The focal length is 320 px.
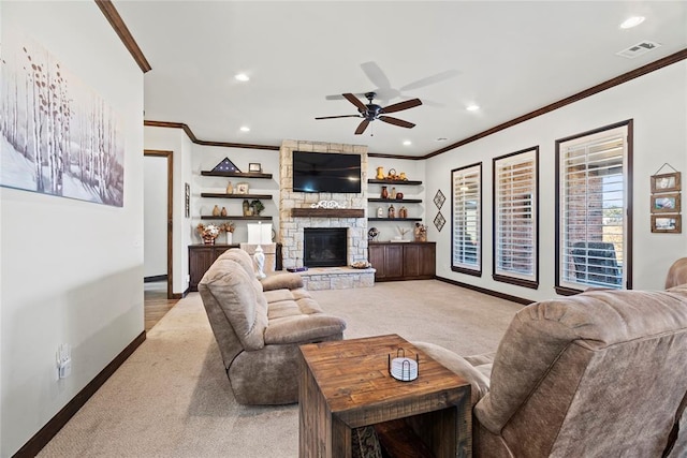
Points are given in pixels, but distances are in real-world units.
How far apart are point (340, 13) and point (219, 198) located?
4.82 meters

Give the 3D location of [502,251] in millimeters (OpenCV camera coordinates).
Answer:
(2637, 373, 5359)

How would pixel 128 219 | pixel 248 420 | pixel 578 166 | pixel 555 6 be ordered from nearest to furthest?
pixel 248 420 < pixel 555 6 < pixel 128 219 < pixel 578 166

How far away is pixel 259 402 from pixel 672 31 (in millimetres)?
4402

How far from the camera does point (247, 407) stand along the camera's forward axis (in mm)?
2143

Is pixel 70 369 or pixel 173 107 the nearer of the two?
pixel 70 369

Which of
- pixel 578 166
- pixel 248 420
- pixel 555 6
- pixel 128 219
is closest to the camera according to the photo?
pixel 248 420

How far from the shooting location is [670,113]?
3.18m

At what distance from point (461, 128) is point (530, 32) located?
9.05ft

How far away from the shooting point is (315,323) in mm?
2199

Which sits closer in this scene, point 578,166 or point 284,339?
point 284,339

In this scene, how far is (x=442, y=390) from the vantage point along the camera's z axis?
1115 millimetres

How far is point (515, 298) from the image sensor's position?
5.02m

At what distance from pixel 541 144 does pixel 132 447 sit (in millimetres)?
5410

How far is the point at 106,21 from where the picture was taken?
2.47 meters

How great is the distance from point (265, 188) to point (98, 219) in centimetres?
444

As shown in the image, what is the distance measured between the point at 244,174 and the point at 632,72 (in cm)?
585

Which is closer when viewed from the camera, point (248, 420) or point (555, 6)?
point (248, 420)

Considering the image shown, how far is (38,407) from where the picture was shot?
1.72 metres

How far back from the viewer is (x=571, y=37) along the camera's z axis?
2805 millimetres

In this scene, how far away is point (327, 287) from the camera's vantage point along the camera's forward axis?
604cm

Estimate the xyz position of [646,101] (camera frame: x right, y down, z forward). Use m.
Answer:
(3.15, -1.33, 3.37)

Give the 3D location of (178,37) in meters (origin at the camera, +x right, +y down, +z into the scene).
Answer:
(-1.43, -1.67, 2.81)
